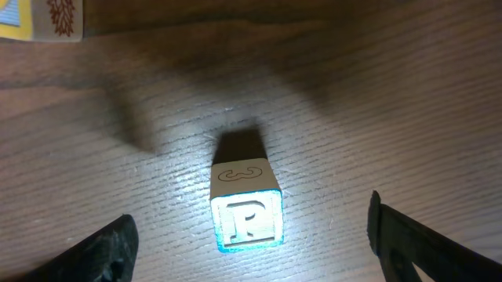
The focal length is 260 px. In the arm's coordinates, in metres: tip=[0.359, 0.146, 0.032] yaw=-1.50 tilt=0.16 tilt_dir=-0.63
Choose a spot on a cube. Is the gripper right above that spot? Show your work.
Cube: pixel (246, 195)
Spot straight below the gripper: (244, 212)
Offset right in the image ≈ 0.001 m
Offset up in the image ≈ 0.009 m
Image right, in the arm's axes = (cos(yaw), sin(yaw)) = (cos(-1.50), sin(-1.50)) = (0.071, -0.997)
Image up, in the arm's axes = (-sin(yaw), cos(yaw)) = (0.997, 0.071)
Move = offset right × image right + offset up × image up = 0.001 × (0.071, -0.997) + 0.009 × (0.997, 0.071) = (0.009, 0.000) m
Goal = tip + move = (0.359, 0.146) + (0.009, 0.000) = (0.368, 0.146) m
Distance to move = √(0.009² + 0.000²) = 0.009 m
Lined up (within 0.02 m)? 0.009 < 0.02, so yes
